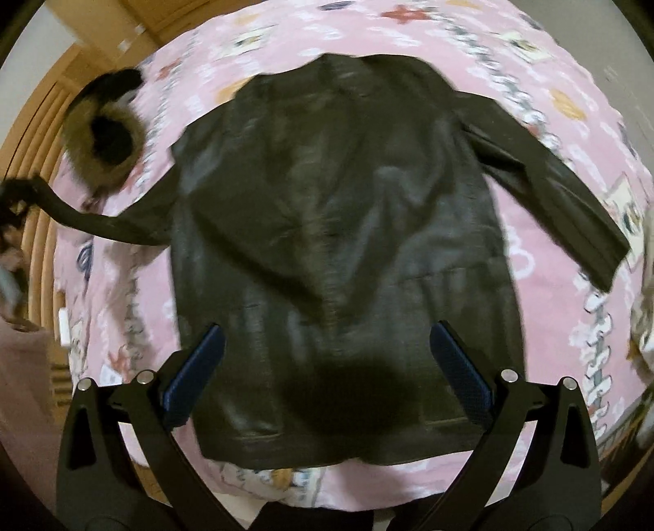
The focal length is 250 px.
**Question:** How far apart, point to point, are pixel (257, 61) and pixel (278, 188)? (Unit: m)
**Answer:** 0.481 m.

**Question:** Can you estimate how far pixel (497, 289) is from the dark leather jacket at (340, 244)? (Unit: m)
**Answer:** 0.235 m.

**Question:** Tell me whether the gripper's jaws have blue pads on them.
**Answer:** Yes, both jaws have dark blue pads.

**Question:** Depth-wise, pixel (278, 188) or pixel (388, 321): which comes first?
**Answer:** Pixel (388, 321).

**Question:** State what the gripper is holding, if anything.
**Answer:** The gripper appears to be holding nothing, as its jaws are open and empty.

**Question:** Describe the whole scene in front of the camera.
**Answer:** A dark leather jacket is spread out on a pink patterned cloth with its sleeves extended to the sides. Two black gripper jaws with blue pads reach in from the bottom, and a furry brown and black item lies at the upper left. Slatted wood is visible along the left side.

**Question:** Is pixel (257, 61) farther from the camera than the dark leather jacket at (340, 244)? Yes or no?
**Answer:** Yes.

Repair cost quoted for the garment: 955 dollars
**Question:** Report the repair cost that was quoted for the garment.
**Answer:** 955 dollars

